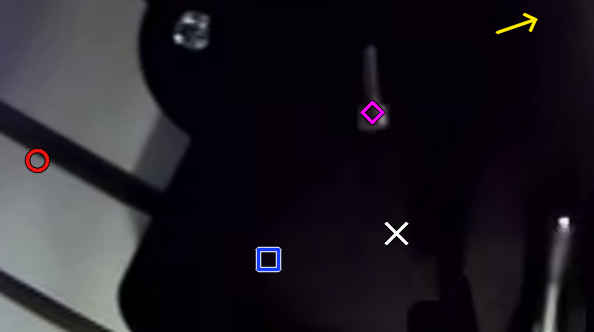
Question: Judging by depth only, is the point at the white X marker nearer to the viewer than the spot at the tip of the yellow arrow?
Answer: no

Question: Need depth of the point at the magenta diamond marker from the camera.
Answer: 0.162 metres

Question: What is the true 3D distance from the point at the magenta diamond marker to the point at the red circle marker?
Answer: 0.088 metres

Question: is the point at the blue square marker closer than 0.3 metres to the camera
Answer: yes

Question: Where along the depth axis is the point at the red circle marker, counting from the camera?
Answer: 0.193 metres

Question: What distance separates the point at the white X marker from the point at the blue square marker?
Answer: 0.032 metres

